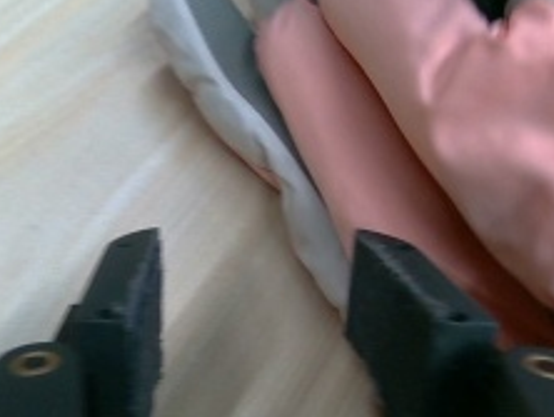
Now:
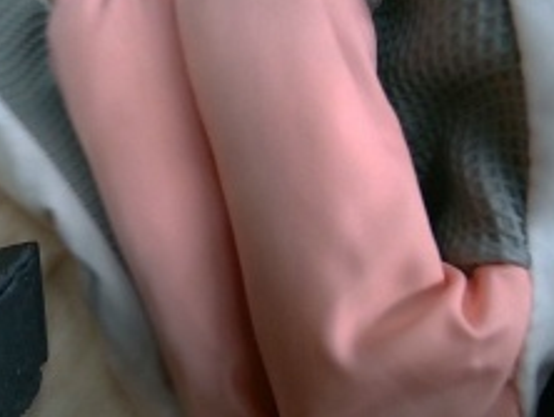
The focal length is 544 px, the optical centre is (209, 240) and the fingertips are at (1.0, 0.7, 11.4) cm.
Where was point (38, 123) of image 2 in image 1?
[254, 100]
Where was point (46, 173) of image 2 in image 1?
[261, 126]
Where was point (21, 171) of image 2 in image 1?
[246, 126]
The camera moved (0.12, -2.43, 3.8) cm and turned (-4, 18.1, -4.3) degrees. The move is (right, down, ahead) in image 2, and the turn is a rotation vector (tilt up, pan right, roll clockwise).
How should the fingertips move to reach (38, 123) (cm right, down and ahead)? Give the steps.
Same point in image 1: (254, 100)
Lens distortion: small
Corrected for the turn = (254, 100) rotated by (4, -18.1, 4.3) degrees = (91, 52)
Shift in y = 52 - 123 = -71 px
Pixels from centre = 52 - 240 = -188 px
Depth = (focal length × move down - pixels from centre × move ahead) / shift = (544 × (-2.43) - (-188) × 3.8) / (-71) = (-1321.92 - (-714.4)) / (-71) = -607.52 / (-71) = 8.6 cm
Right of the camera = (x - centre x) × depth / focal length = (38 - 209) × 8.6 / 544 = -2.7 cm
Down from the camera = (y - centre y) × depth / focal length = (123 - 240) × 8.6 / 544 = -1.8 cm
From the fingertips = (right, down, depth) - fingertips = (-2.7, -1.8, 8.6) - (1.0, 0.7, 11.4) = (-3.7, -2.5, -2.8) cm
Between the fingers? no
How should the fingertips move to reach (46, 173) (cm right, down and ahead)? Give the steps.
Same point in image 1: (261, 126)
Lens distortion: small
Corrected for the turn = (261, 126) rotated by (4, -18.1, 4.3) degrees = (97, 81)
Shift in y = 81 - 173 = -92 px
Pixels from centre = 81 - 240 = -159 px
Depth = (focal length × move down - pixels from centre × move ahead) / shift = (544 × (-2.43) - (-159) × 3.8) / (-92) = (-1321.92 - (-604.2)) / (-92) = -717.72 / (-92) = 7.8 cm
Right of the camera = (x - centre x) × depth / focal length = (46 - 209) × 7.8 / 544 = -2.3 cm
Down from the camera = (y - centre y) × depth / focal length = (173 - 240) × 7.8 / 544 = -1.0 cm
From the fingertips = (right, down, depth) - fingertips = (-2.3, -1.0, 7.8) - (1.0, 0.7, 11.4) = (-3.3, -1.7, -3.6) cm
Between the fingers? no
